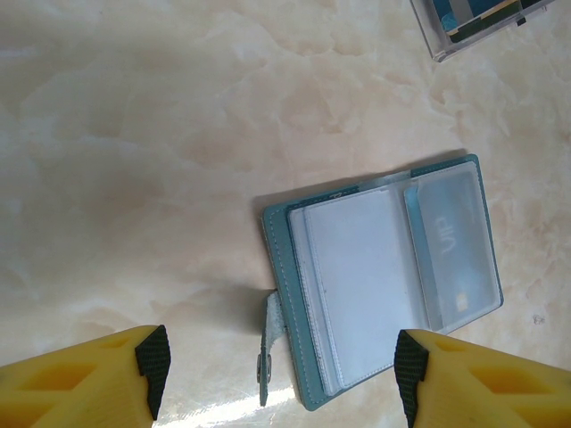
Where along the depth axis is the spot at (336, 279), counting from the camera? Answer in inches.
Close to 6.9 in.

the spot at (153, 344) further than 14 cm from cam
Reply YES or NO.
NO

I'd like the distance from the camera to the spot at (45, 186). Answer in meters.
Around 0.130 m.

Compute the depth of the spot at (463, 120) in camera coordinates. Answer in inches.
I'd estimate 9.2 in.

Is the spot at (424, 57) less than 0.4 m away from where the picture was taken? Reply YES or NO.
YES

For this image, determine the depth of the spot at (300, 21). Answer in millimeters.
I'd estimate 180 mm.

